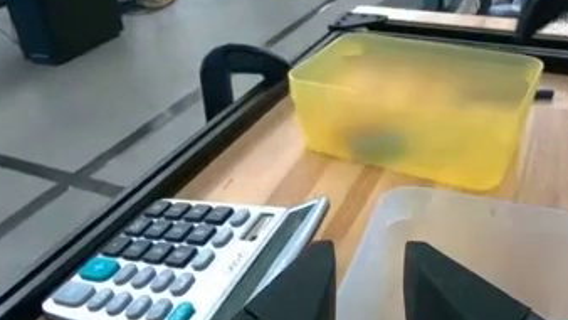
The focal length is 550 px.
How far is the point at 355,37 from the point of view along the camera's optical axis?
507mm

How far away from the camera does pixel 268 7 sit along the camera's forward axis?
3.932 m

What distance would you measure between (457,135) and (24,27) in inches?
134.91

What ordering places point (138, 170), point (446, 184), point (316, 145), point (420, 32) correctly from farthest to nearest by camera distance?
point (138, 170) > point (420, 32) > point (316, 145) > point (446, 184)

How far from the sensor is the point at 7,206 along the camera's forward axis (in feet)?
6.776

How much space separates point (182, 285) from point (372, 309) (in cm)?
10.5

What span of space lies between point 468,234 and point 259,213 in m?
0.133

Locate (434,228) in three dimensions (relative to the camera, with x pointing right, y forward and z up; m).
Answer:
(0.086, 0.305, -0.039)

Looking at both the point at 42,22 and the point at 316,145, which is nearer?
the point at 316,145

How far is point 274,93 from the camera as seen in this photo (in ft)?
1.786

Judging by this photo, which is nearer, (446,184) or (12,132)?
(446,184)

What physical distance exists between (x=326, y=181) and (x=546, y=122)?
0.222 metres

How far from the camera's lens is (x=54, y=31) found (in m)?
3.231

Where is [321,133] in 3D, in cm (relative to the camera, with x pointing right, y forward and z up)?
(3.2, 44.6, 2.1)

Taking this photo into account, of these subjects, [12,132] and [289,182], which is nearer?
[289,182]

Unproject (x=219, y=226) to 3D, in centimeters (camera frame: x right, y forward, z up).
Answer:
(-4.1, 35.5, -4.3)

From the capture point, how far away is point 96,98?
2.864 m

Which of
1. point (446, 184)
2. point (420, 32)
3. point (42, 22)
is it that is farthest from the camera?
point (42, 22)

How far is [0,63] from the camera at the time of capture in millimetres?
3408

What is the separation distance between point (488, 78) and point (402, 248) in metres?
0.203

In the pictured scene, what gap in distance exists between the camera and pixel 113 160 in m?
2.296

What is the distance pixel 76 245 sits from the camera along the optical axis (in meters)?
0.362

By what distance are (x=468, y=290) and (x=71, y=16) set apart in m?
3.566
